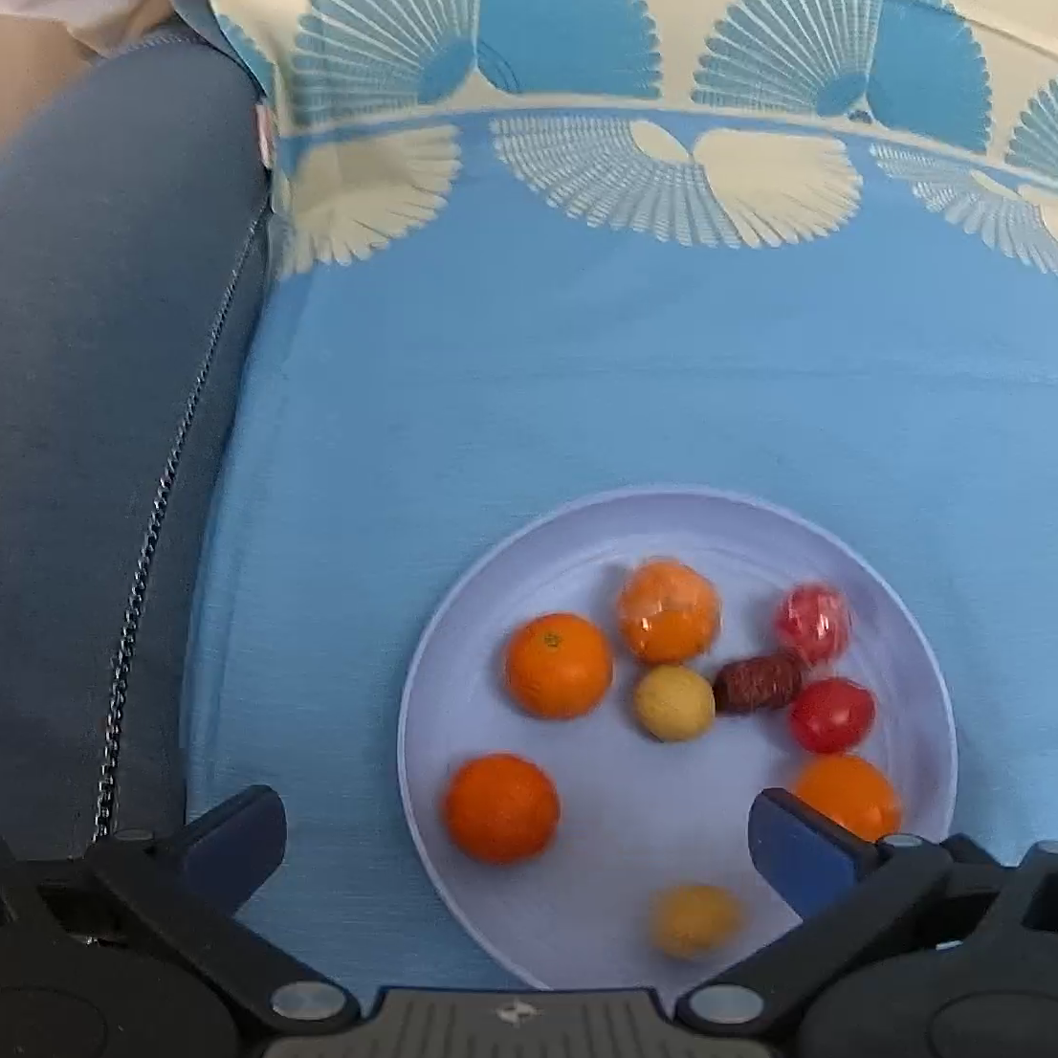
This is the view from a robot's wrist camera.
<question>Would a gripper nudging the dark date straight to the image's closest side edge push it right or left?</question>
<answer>right</answer>
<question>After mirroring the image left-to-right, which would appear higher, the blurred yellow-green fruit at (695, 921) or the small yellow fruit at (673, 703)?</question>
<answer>the small yellow fruit</answer>
